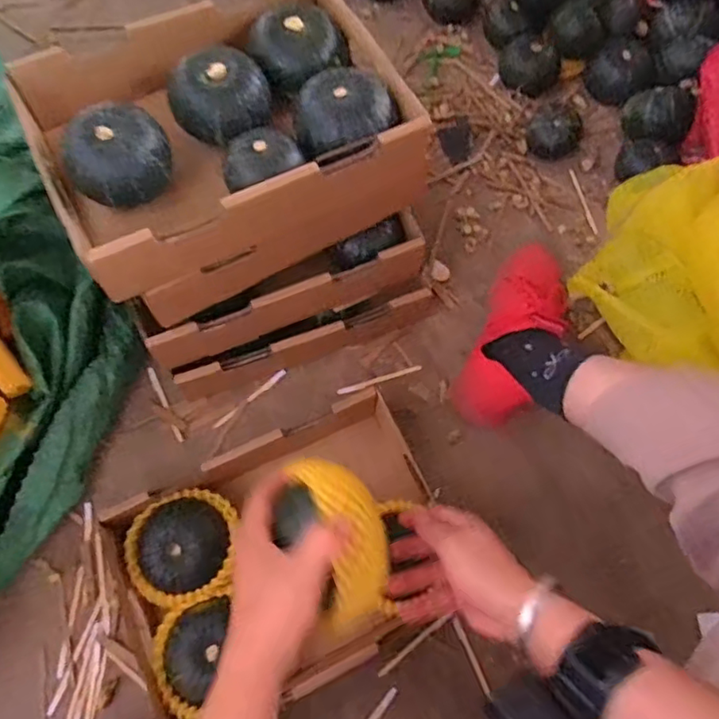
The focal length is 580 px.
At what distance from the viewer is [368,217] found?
58.8cm

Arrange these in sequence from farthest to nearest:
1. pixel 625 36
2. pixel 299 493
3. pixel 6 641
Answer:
1. pixel 625 36
2. pixel 6 641
3. pixel 299 493

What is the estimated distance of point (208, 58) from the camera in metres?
0.524

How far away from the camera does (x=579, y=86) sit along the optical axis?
2.947 feet

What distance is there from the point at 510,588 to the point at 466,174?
0.605 metres

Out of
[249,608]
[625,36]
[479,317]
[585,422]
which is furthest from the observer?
[625,36]

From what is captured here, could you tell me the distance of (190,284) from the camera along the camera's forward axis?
1.716 feet

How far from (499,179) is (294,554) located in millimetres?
637

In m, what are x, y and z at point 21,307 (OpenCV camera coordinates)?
(-0.348, -0.053, 0.598)

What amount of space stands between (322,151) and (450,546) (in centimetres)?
34.1

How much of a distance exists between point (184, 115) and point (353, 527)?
1.276 feet

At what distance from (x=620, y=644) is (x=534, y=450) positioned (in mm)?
326

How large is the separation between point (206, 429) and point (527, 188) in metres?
0.546

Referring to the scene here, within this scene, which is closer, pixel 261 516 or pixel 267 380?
pixel 261 516

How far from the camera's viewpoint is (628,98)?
0.856 meters

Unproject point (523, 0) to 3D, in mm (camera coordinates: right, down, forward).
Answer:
(252, -552, 892)

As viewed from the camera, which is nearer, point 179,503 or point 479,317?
point 179,503

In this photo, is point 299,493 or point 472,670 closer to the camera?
point 299,493

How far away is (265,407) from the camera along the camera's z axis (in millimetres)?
694

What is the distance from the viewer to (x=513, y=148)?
33.22 inches

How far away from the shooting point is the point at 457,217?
798 mm

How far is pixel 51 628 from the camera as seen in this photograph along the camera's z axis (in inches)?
23.45

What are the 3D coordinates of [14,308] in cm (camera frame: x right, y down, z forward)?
(-35.3, -5.2, 59.4)
